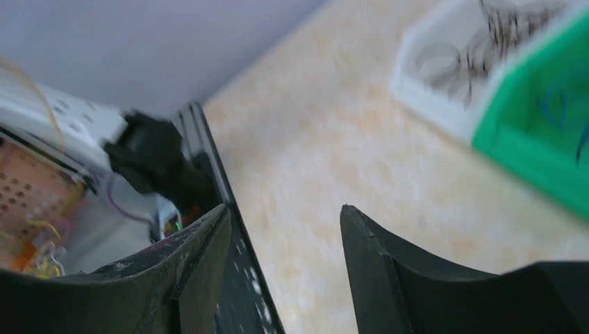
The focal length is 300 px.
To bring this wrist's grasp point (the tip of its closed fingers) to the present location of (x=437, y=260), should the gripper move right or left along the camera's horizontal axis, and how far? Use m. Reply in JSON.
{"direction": "right", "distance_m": 0.043}

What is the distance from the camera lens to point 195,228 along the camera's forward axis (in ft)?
0.357

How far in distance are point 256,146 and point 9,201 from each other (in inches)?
22.32

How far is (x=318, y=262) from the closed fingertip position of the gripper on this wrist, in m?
0.179

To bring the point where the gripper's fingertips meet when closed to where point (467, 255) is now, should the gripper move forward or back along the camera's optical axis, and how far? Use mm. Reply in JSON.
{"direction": "forward", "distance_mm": 95}

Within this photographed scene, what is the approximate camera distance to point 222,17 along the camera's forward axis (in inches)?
24.55

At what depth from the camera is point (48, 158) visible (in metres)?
0.634

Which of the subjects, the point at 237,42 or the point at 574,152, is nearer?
the point at 574,152

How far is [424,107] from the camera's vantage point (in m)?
0.308

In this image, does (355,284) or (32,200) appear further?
(32,200)

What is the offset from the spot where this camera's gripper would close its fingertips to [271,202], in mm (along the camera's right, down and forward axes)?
(-26, 23, 242)

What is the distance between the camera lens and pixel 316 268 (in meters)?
0.306

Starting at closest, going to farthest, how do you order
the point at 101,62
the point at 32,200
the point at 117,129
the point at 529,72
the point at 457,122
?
the point at 529,72
the point at 457,122
the point at 117,129
the point at 101,62
the point at 32,200

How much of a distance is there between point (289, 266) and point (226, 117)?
13.88 inches

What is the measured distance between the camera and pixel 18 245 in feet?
2.021

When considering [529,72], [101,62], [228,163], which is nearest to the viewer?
[529,72]

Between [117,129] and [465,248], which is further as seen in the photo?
[117,129]

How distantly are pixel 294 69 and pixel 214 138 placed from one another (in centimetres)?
19.5

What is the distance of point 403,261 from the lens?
0.261 feet

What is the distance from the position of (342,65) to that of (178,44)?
360 mm

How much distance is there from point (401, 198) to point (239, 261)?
20.1cm

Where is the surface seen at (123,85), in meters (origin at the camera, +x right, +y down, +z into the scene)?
(-0.359, -0.176, 0.626)

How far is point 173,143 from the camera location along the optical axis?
0.399 metres

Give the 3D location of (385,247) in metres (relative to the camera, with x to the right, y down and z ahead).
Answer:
(0.027, 0.024, 0.091)

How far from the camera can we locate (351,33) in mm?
529

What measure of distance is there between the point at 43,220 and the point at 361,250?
2.694ft

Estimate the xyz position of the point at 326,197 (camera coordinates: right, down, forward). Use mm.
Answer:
(36, 33, 351)
